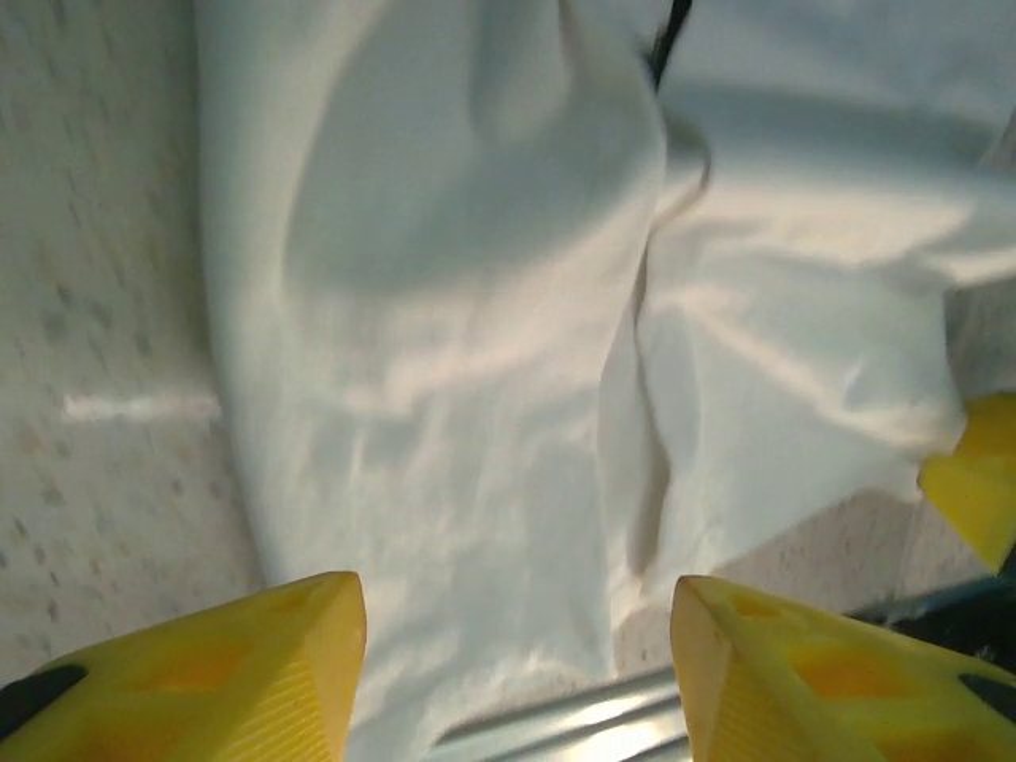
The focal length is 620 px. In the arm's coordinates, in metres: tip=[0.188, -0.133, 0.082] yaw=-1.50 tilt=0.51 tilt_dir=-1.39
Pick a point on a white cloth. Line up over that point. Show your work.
White cloth: pixel (442, 191)
Going straight down, the gripper lands at: (375, 414)
Gap right in the picture ~ 0.021 m
Gap up in the picture ~ 0.052 m
Picture right, in the arm's axes = (cos(yaw), sin(yaw)) = (cos(-1.50), sin(-1.50)) = (0.071, -0.997)
Picture up, in the arm's axes = (-sin(yaw), cos(yaw)) = (0.997, 0.071)
Move = gap right * picture right + gap up * picture up = 0.021 * (0.071, -0.997) + 0.052 * (0.997, 0.071) = (0.053, -0.017) m
Goal = tip + move = (0.188, -0.133) + (0.053, -0.017) = (0.241, -0.150) m
Length of the move = sqrt(0.053**2 + (-0.017)**2) = 0.056 m
Lined up before the move (within 0.02 m)? 0.056 >= 0.02, so no
